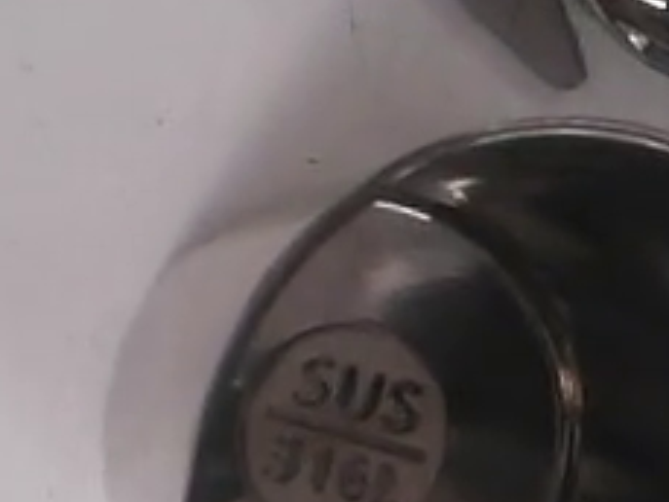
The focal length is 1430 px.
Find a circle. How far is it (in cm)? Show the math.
Position in the image: (343, 415)
Edge pixels: (243, 434), (445, 434)
Apparent size = 445 - 243 = 202 px
Real size ≈ 3.3 cm
Distance from the camera = focal length * real size / apparent size = 1430 * 3.3 / 202 = 23.4 cm
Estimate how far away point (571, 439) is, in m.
0.231
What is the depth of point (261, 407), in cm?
22.1
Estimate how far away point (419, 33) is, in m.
0.233
